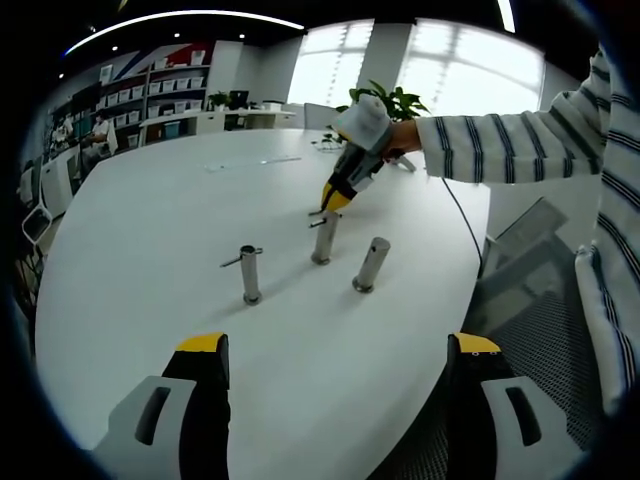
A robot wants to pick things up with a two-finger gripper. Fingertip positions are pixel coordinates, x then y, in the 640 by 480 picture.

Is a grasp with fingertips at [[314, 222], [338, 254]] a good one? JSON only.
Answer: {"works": true}

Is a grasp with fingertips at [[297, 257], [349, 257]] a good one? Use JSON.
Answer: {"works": false, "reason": "misses"}

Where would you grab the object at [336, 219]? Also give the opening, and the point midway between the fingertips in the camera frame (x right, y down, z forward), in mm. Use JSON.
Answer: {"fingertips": [[298, 239], [339, 236]], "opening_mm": 50, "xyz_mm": [-16, -8, 241]}

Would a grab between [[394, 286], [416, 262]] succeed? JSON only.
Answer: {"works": false, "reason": "misses"}

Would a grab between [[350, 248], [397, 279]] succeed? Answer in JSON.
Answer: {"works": true}

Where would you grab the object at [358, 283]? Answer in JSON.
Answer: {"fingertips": [[358, 253], [383, 277]]}

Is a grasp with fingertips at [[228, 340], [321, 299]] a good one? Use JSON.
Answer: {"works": false, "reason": "misses"}

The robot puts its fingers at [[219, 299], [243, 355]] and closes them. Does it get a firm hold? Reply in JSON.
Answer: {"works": false, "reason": "misses"}

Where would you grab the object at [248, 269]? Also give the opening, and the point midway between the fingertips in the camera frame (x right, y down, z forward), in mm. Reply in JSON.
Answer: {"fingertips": [[200, 291], [283, 263]], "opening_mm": 84, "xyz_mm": [-80, 28, 174]}

